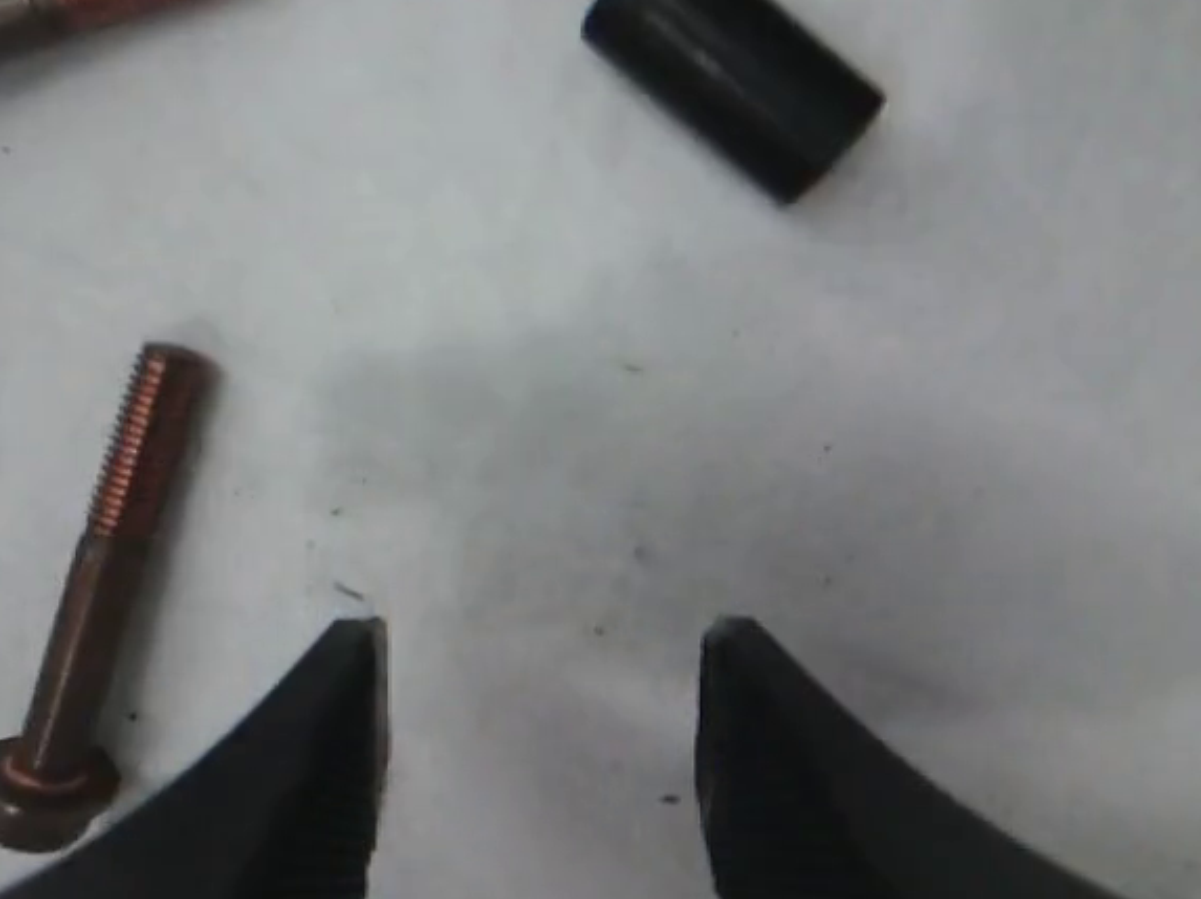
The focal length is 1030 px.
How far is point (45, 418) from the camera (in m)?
0.15
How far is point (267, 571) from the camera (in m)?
0.15
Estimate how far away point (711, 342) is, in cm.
14.3
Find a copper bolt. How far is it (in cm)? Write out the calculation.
Pixel: (38, 784)
Edges: (14, 848), (211, 371)
Apparent size = sqrt((211 - 14)^2 + (848 - 371)^2) = 516 px
Real size: about 7.2 cm
Depth = focal length * real size / apparent size = 1030 * 7.2 / 516 = 14.4 cm
